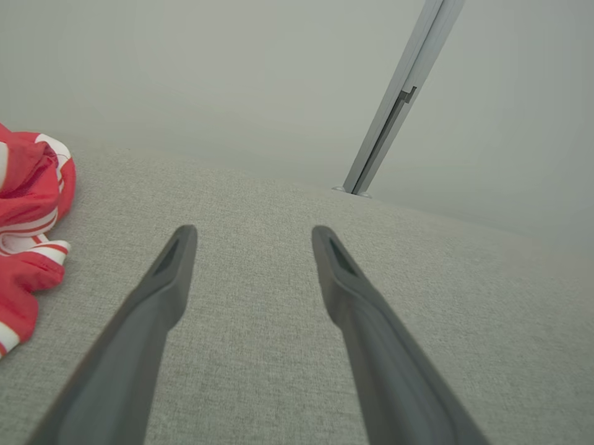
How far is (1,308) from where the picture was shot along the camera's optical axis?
0.502ft

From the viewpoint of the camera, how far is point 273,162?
730 millimetres

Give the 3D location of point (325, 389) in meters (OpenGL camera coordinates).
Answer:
(0.017, -0.107, -0.200)

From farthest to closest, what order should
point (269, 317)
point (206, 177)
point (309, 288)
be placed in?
point (206, 177), point (309, 288), point (269, 317)

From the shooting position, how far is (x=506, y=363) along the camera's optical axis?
26.4cm

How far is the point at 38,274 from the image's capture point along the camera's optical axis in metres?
0.169

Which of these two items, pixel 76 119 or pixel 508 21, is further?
pixel 76 119

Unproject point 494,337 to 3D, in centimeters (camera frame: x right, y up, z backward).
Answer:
(17.2, -10.1, -28.4)

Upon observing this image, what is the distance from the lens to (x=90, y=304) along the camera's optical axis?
0.625ft

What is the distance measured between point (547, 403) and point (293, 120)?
597 mm

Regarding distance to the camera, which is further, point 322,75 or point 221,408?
point 322,75

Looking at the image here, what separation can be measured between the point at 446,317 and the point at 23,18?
0.872 meters

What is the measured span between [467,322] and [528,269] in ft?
0.628

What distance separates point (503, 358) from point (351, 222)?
0.615ft

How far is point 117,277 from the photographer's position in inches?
8.36

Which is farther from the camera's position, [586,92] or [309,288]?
[586,92]

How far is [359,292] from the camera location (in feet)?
0.252

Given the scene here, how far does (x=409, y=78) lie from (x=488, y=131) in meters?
0.225

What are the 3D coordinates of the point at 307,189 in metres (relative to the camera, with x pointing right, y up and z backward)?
(0.014, 0.045, -0.422)

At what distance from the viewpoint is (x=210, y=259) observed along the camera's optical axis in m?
0.255

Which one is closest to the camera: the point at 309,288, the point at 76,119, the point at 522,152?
the point at 309,288

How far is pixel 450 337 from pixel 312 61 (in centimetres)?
54.9

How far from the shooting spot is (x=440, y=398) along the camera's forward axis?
0.056 metres
